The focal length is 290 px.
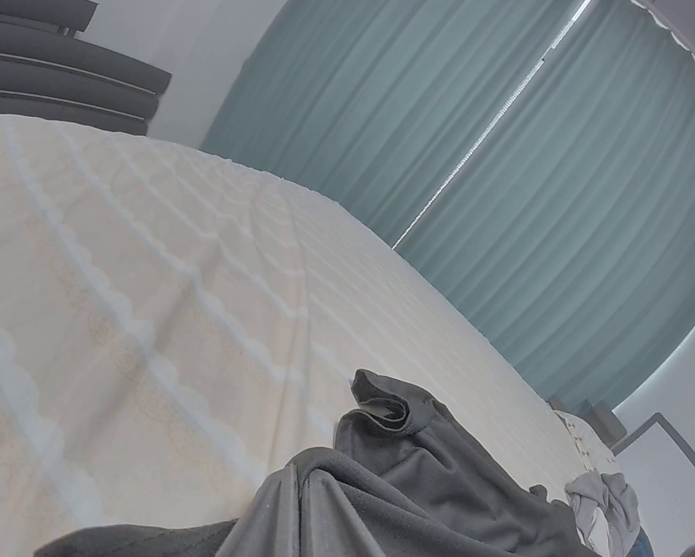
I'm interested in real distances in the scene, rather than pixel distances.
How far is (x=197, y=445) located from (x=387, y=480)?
0.129m

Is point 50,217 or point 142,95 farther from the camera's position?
point 142,95

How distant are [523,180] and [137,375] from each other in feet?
5.835

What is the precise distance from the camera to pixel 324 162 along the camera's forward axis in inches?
68.40

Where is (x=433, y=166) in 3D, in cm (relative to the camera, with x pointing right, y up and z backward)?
(47.9, 62.0, -156.3)

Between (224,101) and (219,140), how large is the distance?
0.303 m

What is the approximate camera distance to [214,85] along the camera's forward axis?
174.6 cm

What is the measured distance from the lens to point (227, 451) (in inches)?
4.91

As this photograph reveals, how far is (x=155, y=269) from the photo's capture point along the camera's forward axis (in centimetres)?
19.8

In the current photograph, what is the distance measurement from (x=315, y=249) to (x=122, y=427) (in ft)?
1.430

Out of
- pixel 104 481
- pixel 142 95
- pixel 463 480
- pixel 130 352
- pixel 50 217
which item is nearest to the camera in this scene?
pixel 104 481

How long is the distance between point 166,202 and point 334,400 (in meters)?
0.288

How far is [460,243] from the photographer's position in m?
1.570

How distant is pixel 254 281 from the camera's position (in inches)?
11.09

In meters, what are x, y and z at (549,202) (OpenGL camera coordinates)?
(1.079, 0.427, -1.403)

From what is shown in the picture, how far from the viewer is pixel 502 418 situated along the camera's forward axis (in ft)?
1.632

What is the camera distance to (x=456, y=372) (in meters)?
0.508

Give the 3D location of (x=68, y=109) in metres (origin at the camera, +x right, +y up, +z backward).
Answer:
(-1.452, 1.025, -1.028)

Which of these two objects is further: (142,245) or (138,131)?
(138,131)

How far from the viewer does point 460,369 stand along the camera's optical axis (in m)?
0.545

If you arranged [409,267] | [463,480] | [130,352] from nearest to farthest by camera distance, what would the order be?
[130,352], [463,480], [409,267]

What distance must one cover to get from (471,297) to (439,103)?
108.6 cm
